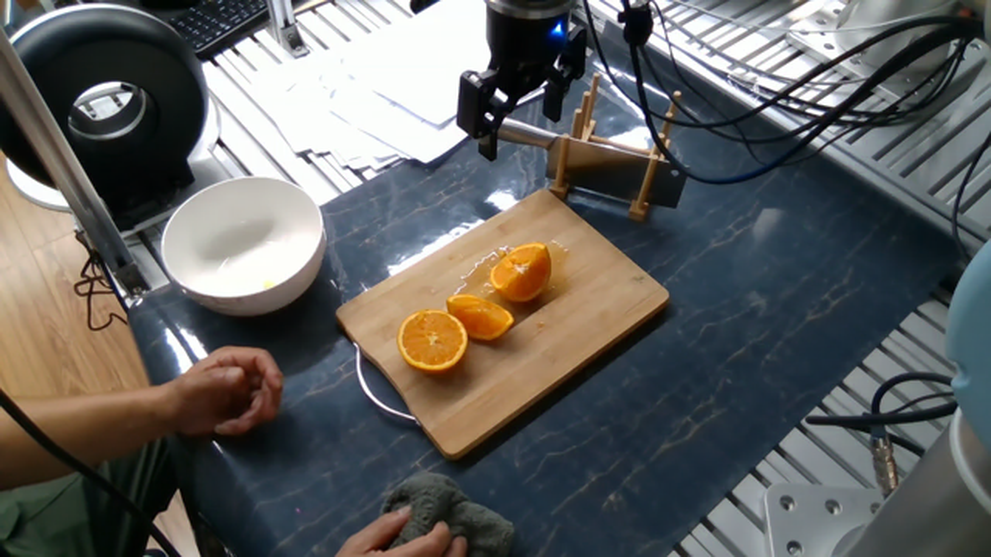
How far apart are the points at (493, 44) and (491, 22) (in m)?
0.02
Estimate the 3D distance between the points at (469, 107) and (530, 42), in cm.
8.2
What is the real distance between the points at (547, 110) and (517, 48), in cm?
14.2
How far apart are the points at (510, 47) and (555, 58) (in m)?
0.07
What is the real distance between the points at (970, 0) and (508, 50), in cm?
35.8
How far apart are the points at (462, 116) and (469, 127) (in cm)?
1.3
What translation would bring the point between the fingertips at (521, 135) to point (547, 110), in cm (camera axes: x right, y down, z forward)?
2.9, -3.0, 1.5
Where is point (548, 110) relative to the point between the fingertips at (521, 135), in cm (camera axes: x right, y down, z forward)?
3.0, -2.9, 1.3
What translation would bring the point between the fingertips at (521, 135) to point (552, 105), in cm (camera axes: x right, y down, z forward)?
3.3, -3.2, 0.5
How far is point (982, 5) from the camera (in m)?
0.36
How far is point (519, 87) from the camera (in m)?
0.67
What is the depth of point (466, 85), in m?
0.65
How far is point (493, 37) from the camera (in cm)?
64.0
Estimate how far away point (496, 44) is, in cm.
64.0
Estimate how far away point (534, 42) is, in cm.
62.4
